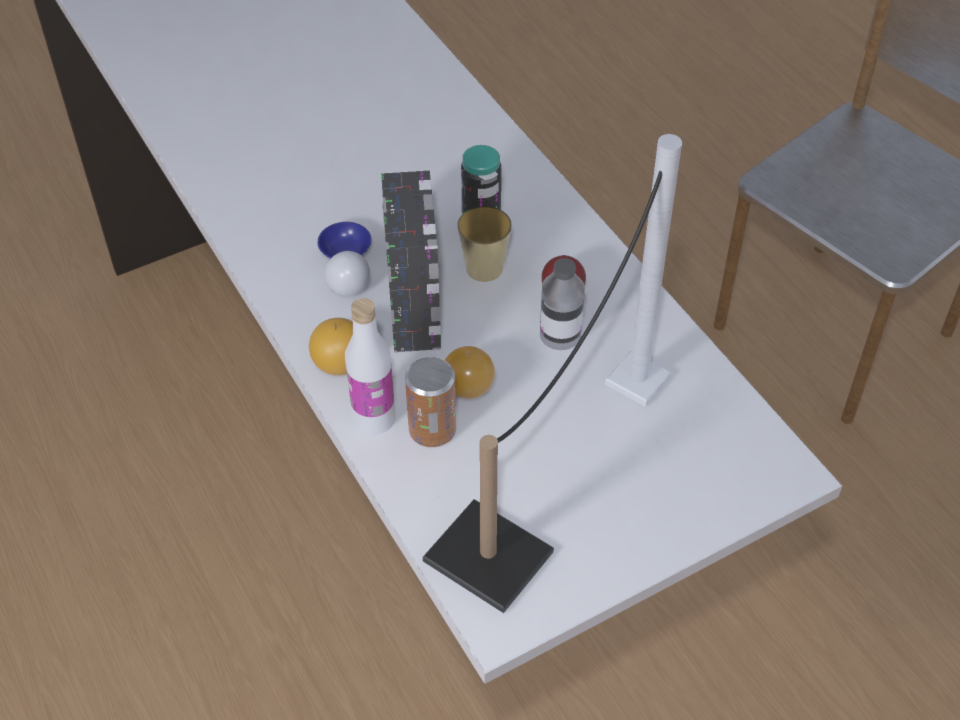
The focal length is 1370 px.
[request] I want to know how far the bowl seen at (344, 239) is from the camera. Use m. Just the number.
[reply] 2.14
[request] The box seen at (412, 260) is how far from the camera, in m? Just the number.
[reply] 1.85
[request] Camera-to-ball seen at (347, 273) range, in m? Just the number.
[reply] 2.02
[request] distance from camera to point (570, 301), in m? Just the number.
[reply] 1.92
[request] What's the straight distance from the box seen at (412, 260) over to point (432, 146), in m? Just the number.
[reply] 0.48
[request] the depth at the can seen at (431, 402), in m? Just the number.
[reply] 1.80
[request] Depth estimate for point (682, 163), please. Use m. Just the number.
[reply] 3.65
[request] Please compare point (432, 146) and point (125, 292) and say which is nearer to the camera.
[reply] point (432, 146)
